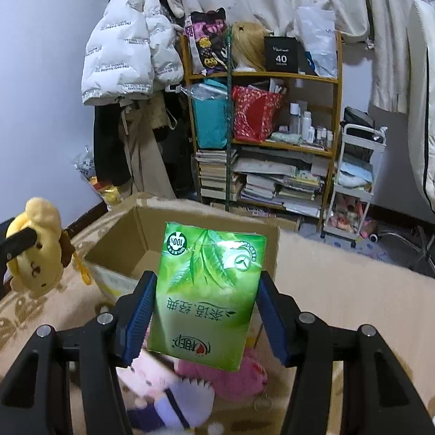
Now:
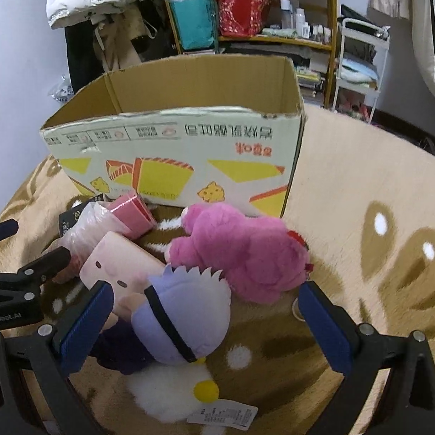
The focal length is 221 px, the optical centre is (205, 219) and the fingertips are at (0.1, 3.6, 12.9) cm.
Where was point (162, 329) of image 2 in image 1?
[172, 409]
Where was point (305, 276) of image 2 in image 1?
[263, 387]
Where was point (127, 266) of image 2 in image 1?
[152, 373]
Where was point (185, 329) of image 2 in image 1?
[186, 410]
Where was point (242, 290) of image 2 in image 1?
[222, 393]
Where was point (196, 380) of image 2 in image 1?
out of view
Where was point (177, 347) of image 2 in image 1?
[179, 419]
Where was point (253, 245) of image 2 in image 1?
[230, 370]
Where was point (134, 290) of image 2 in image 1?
[156, 388]
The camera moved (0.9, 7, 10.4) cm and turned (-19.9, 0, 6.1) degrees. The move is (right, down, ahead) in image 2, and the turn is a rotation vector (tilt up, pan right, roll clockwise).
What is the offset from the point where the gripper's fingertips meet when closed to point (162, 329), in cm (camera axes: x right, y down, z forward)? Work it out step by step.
In image 1: (172, 409)
Lens distortion: significant, but it mostly cancels in the depth
Corrected for the turn = (172, 409) rotated by (19.9, 0, -6.1) degrees = (191, 305)
Disparity in x = 191 - 162 = 29 px
Pixels from centre = 191 - 205 = -14 px
Depth = (focal length * move right - pixels from centre * move ahead) / disparity = (221 * 0.9 - (-14) * 10.4) / 29 = (198.9 - (-145.6)) / 29 = 344.5 / 29 = 11.9 cm
Right of the camera: about -2.6 cm
Down from the camera: about 6.6 cm
From the fingertips = (right, down, depth) - fingertips = (-2.6, 6.6, 11.9) - (0.1, 3.6, 12.9) = (-2.7, 3.0, -1.0) cm
Between the fingers? no
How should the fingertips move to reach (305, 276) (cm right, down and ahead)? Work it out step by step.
In image 1: (263, 387)
Lens distortion: too large to triangulate
Depth by eye: about 15.0 cm
Right of the camera: about 7.5 cm
Down from the camera: about 4.2 cm
From the fingertips = (right, down, depth) - fingertips = (7.5, 4.2, 15.0) - (0.1, 3.6, 12.9) = (7.4, 0.6, 2.1) cm
Between the fingers? no
